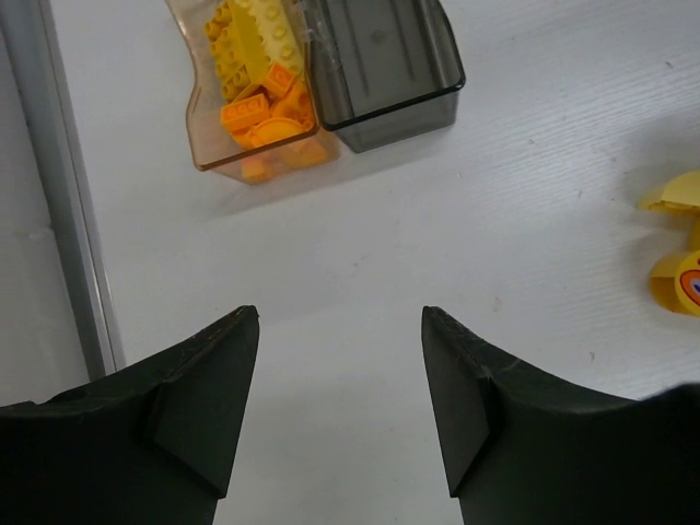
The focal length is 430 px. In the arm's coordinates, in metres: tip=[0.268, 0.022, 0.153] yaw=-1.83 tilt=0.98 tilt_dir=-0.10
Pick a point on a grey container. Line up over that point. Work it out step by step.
Grey container: pixel (387, 71)
Going straight down, the gripper lands at: (393, 306)
Offset right in the image ≈ 0.000 m
Offset up in the image ≈ 0.160 m
Image right, in the arm's axes = (cos(yaw), sin(yaw)) = (cos(-1.83), sin(-1.83)) = (-0.256, -0.967)
Image up, in the arm's axes = (-sin(yaw), cos(yaw)) = (0.967, -0.256)
Move = offset right * image right + offset up * image up = 0.000 * (-0.256, -0.967) + 0.160 * (0.967, -0.256) = (0.155, -0.041) m
New position = tip + move = (0.268, 0.022) + (0.155, -0.041) = (0.423, -0.019) m
Length of the move = sqrt(0.155^2 + (-0.041)^2) = 0.160 m
Lined up before moving (within 0.02 m)? 0.160 >= 0.02, so no
